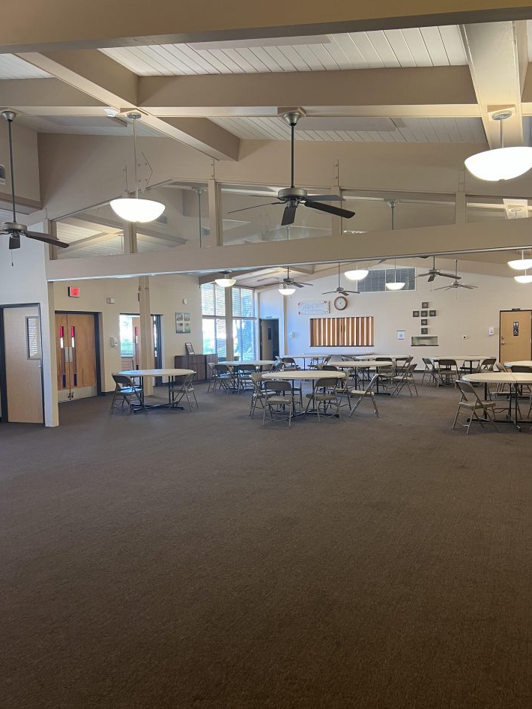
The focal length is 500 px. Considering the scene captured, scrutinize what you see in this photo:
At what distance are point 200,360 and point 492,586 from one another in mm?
12505

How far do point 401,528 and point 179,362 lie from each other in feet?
36.5

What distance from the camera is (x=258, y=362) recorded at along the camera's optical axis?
38.7 ft

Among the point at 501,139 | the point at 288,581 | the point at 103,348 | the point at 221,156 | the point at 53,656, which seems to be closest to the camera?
the point at 53,656

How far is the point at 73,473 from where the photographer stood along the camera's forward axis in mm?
5173

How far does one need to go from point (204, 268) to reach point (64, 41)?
4.79 metres

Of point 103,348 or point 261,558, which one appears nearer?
point 261,558

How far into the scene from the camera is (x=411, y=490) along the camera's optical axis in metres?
4.33

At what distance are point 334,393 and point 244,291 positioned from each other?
10.1 metres

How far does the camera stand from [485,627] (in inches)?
91.1

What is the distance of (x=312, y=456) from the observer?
5.59 metres

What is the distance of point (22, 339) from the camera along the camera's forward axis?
8.29 meters

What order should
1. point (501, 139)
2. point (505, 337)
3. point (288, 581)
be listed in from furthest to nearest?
point (505, 337), point (501, 139), point (288, 581)

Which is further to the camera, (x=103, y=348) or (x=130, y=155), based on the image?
(x=103, y=348)

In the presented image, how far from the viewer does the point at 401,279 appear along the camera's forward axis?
15672 millimetres

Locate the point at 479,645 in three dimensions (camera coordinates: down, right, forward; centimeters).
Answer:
(130, 95, 218)

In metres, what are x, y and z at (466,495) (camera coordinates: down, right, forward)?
(1.20, 1.72, 4.20)

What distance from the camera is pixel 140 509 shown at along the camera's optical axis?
404 cm

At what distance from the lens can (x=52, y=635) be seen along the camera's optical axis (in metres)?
2.35

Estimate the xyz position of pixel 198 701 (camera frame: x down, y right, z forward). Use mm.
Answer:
(1344, -263, 1896)

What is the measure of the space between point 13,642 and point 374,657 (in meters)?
1.66

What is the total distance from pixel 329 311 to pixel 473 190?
10910mm

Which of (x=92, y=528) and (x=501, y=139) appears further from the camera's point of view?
(x=501, y=139)
